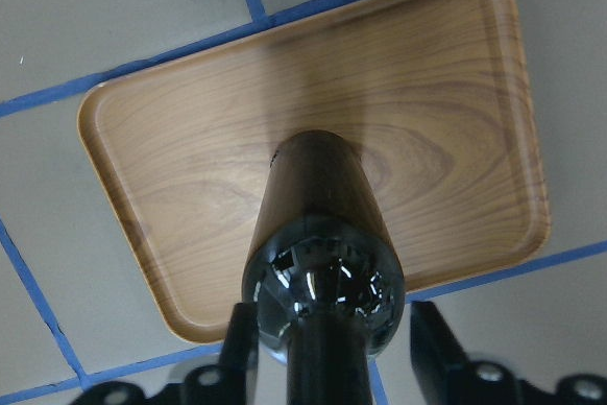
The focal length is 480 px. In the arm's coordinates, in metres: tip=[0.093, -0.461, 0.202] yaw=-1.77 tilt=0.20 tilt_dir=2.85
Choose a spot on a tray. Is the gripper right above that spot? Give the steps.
Tray: pixel (412, 71)
Going straight down, the gripper lands at: (331, 307)
Error right in the picture ~ 0.065 m
Error up in the picture ~ 0.059 m
Picture right, in the arm's axes = (cos(yaw), sin(yaw)) = (cos(-1.77), sin(-1.77)) = (-0.198, -0.980)
Picture up, in the arm's axes = (-sin(yaw), cos(yaw)) = (0.980, -0.198)
Move = error right * picture right + error up * picture up = 0.065 * (-0.198, -0.980) + 0.059 * (0.980, -0.198) = (0.045, -0.075) m
New position = tip + move = (0.093, -0.461) + (0.045, -0.075) = (0.138, -0.536) m
Length of the move = sqrt(0.045**2 + (-0.075)**2) = 0.087 m
Lined up (within 0.02 m)? 0.087 >= 0.02, so no
